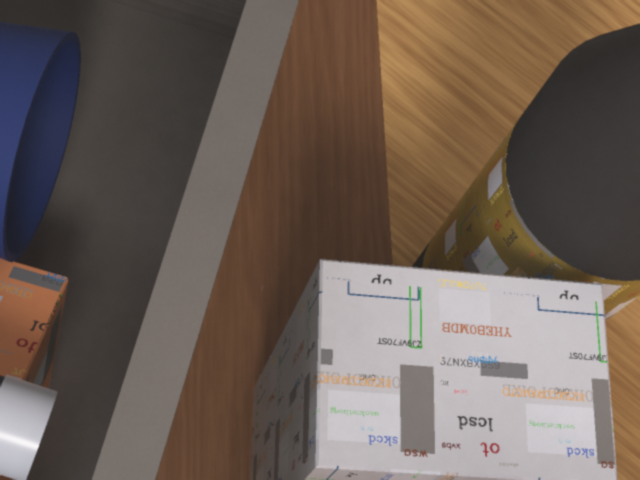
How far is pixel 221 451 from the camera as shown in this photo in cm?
49.6

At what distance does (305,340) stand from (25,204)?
0.502ft

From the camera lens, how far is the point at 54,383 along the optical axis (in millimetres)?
491

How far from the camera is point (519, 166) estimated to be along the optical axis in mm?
387

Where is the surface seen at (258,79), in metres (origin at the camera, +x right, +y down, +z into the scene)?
(-0.017, -0.043, 0.314)

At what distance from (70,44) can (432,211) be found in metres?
0.198

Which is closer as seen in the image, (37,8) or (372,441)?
(372,441)

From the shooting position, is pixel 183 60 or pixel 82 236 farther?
pixel 183 60

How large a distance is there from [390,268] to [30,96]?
0.137 metres

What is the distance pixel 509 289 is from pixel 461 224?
0.079 meters

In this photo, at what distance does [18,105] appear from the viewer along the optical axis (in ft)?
1.291

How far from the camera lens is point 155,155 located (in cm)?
53.9

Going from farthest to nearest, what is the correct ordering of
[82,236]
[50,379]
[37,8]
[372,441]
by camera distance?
[37,8] → [82,236] → [50,379] → [372,441]

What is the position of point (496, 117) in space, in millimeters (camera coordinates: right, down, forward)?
(89, -62, 585)

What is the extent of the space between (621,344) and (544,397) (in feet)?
0.669

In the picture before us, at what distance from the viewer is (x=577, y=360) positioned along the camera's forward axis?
1.204 ft

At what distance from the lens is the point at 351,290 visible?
1.186ft

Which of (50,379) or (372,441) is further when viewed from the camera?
(50,379)

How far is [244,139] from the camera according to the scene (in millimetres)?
307

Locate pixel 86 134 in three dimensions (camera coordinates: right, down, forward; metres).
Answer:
(-0.108, -0.049, 0.537)

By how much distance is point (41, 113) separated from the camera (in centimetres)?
47.3

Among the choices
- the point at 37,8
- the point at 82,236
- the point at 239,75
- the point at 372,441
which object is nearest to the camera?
the point at 239,75

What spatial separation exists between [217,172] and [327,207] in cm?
24.9
